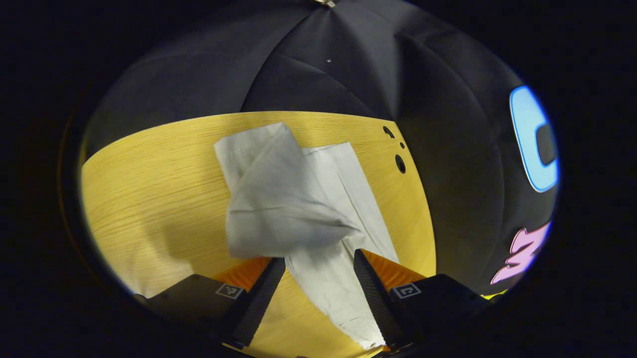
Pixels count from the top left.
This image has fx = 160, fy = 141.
Give me the direct distance from the white trousers at (278, 199) to pixel (391, 150). (in inches) Roughly is fine. Leave out the unit.
Answer:
13
What is the true 3D distance from pixel (311, 91) to pixel (198, 194), in inches? Roughly is fine. Leave out the unit.
Answer:
18
I'd like to know which is nearer the camera: pixel (330, 64) or the white trousers at (278, 199).
Answer:
white trousers at (278, 199)
I want to know how far pixel (294, 193) is from pixel (329, 200). (in inches) Roughly is fine. Leave out the unit.
Answer:
2
How far apart are pixel (345, 220) and pixel (330, 64) in real space, point to point, in inches? Roughly is fine. Leave out the unit.
Answer:
20
Distance from camera to pixel (329, 200): does it exceed 10 inches? Return a boolean.
Answer:
False
depth from camera for pixel (345, 220)
(in inches) Roughly is fine. Leave out the unit.
Answer:
8
Which has more distance from the camera: pixel (391, 150) or pixel (198, 194)?
Answer:
pixel (391, 150)
